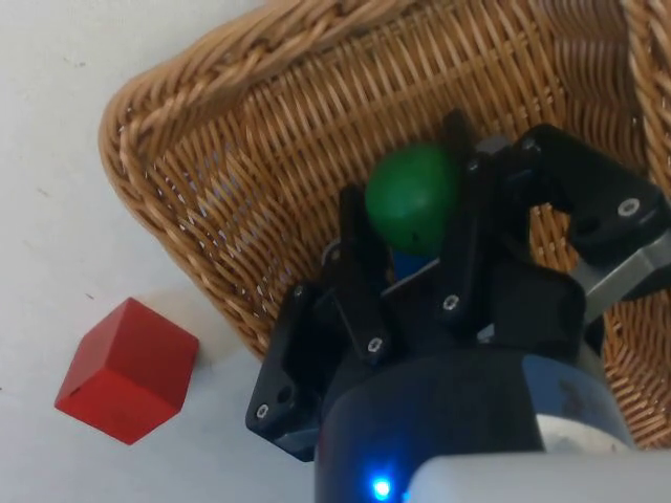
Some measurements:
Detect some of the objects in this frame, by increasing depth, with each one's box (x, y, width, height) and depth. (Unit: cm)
- brown wicker basket: [100, 0, 571, 447], 27.1 cm
- red cube: [56, 299, 143, 145], 32.4 cm

